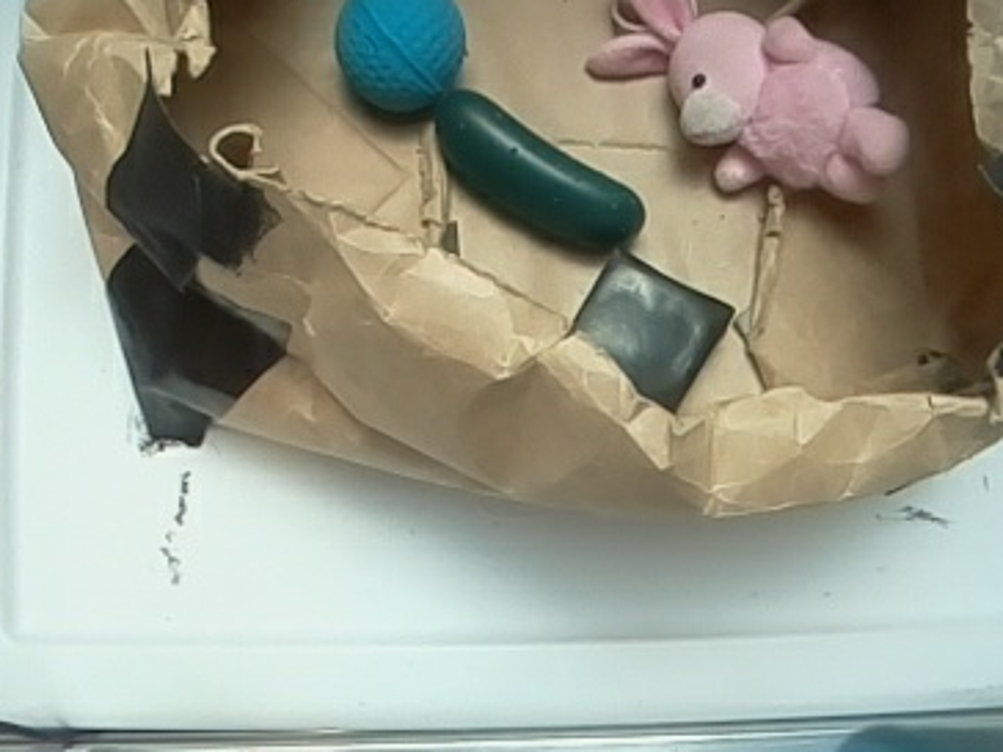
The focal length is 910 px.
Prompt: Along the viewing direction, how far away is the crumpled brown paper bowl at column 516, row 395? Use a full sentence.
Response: Relative to the camera, the crumpled brown paper bowl at column 516, row 395 sits at a depth of 18.2 cm.

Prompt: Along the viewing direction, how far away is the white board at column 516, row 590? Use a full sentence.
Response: Relative to the camera, the white board at column 516, row 590 sits at a depth of 28.9 cm.

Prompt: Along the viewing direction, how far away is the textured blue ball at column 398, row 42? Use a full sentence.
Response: Relative to the camera, the textured blue ball at column 398, row 42 sits at a depth of 26.4 cm.

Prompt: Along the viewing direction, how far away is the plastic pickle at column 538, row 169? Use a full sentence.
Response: Relative to the camera, the plastic pickle at column 538, row 169 sits at a depth of 27.7 cm.

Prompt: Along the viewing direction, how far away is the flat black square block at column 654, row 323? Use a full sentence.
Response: Relative to the camera, the flat black square block at column 654, row 323 sits at a depth of 27.5 cm.

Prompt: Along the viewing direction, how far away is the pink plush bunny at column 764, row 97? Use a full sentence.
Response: Relative to the camera, the pink plush bunny at column 764, row 97 sits at a depth of 26.8 cm.

